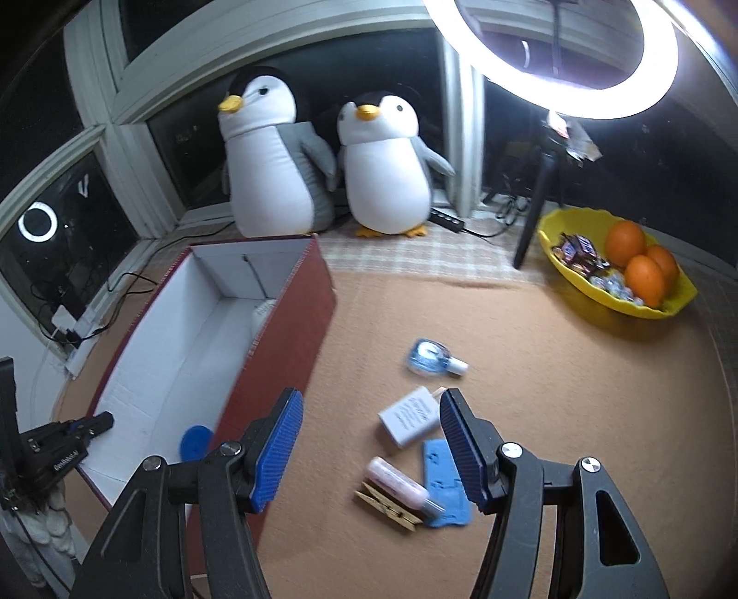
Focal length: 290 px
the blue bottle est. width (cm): 3.0
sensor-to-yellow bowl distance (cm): 33.6
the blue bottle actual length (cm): 5.8
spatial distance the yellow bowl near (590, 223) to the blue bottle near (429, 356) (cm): 35.9
